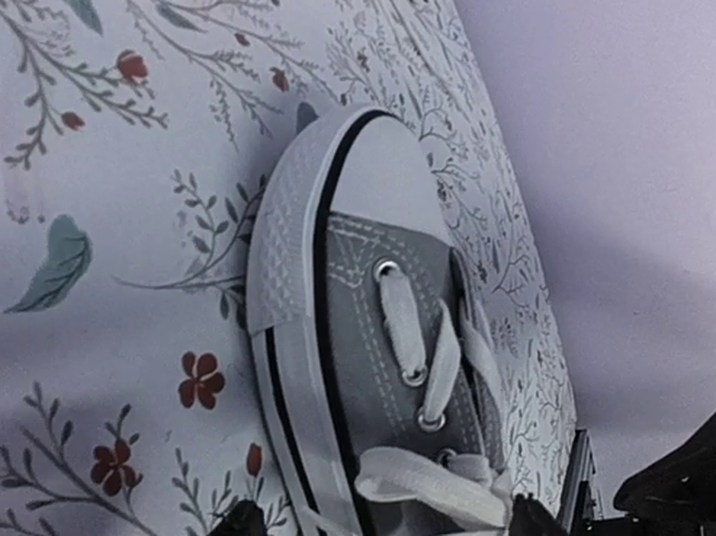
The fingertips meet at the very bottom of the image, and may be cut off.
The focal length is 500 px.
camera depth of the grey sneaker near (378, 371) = 14.7cm.
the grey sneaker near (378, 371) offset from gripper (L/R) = Left by 0.3cm.
